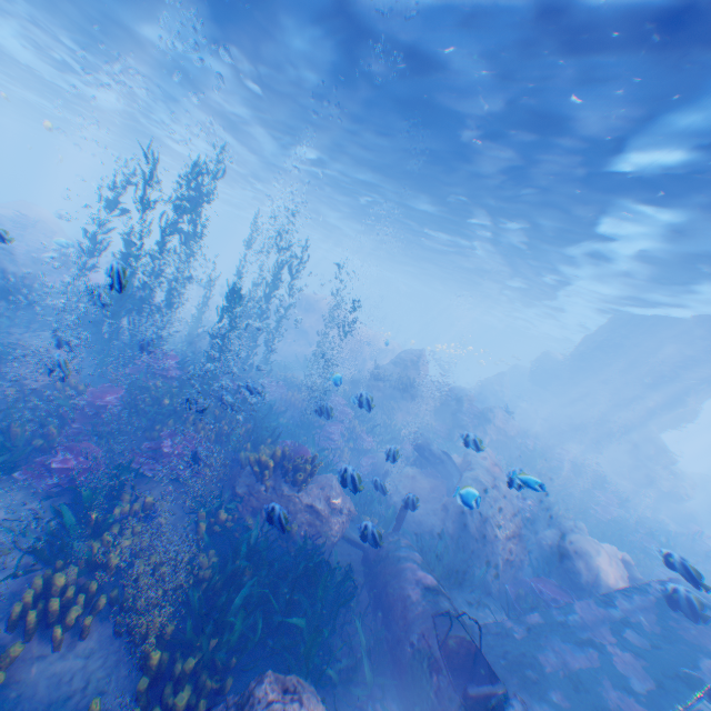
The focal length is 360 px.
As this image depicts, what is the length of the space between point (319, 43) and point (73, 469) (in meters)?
13.3

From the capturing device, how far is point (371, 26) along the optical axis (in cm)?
947

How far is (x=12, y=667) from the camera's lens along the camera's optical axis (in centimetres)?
439

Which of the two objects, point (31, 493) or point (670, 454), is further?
point (670, 454)

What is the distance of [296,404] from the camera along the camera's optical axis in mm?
16672

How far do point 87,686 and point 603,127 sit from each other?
51.2ft

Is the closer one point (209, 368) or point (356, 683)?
point (356, 683)

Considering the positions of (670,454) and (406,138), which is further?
(670,454)

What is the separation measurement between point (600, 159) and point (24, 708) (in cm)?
1694

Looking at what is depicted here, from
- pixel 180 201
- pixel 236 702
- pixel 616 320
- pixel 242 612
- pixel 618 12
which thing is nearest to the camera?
pixel 236 702

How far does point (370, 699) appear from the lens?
18.4ft

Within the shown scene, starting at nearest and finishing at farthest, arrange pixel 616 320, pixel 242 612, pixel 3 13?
pixel 242 612 < pixel 3 13 < pixel 616 320

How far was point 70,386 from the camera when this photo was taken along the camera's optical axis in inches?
381

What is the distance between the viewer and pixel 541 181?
45.0ft

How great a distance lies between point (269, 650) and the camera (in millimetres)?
5762

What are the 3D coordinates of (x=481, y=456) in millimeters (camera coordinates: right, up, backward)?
(5076, -4048, -14312)

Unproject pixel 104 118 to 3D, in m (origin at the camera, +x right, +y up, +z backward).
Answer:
(-21.13, 20.01, -29.98)

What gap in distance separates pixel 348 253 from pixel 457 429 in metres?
40.0

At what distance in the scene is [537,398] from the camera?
32.8m

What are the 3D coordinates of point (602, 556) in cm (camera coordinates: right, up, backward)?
(680, -552, -978)

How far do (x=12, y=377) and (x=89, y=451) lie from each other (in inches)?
173

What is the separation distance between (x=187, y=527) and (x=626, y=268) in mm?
22685

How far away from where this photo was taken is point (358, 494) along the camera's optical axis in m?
11.7
